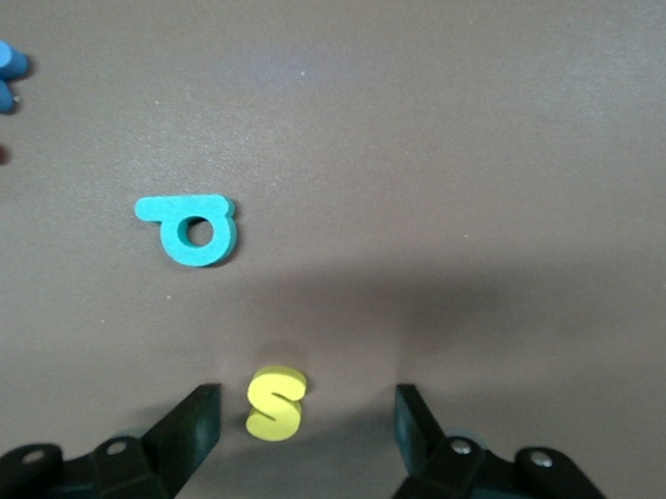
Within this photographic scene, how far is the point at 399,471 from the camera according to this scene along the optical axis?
15.0 cm

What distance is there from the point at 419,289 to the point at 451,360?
29 mm

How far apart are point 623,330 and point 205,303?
155 millimetres

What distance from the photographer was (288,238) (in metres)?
0.145

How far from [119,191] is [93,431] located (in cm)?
8.9

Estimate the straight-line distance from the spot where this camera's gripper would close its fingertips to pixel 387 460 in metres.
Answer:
0.038

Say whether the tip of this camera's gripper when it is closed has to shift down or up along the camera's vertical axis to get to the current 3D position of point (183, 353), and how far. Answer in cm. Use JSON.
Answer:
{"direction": "up", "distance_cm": 2.2}

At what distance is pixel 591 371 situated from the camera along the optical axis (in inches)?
5.88

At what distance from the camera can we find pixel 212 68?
141mm

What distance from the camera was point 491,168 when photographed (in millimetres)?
144

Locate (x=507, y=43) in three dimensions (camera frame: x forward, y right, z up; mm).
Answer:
(142, 61, 74)

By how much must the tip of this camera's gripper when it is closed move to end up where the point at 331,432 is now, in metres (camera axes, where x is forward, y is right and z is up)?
(-0.015, 0.009, -0.008)

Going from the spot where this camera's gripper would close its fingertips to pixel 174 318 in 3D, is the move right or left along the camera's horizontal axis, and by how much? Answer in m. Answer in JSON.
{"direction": "left", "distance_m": 0.048}

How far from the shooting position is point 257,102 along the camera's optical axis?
0.142 metres

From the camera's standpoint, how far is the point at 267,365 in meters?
0.147

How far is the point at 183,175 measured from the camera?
0.468ft

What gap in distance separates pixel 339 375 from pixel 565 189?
4.20 inches

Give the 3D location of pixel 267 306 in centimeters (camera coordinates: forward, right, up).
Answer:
(14.6, -2.4, -2.0)

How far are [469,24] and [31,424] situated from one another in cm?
21.5

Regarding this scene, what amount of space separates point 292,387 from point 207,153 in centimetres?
8.7

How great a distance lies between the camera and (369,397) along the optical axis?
5.85 inches

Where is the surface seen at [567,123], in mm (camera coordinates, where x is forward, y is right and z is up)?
(144, 84, 46)
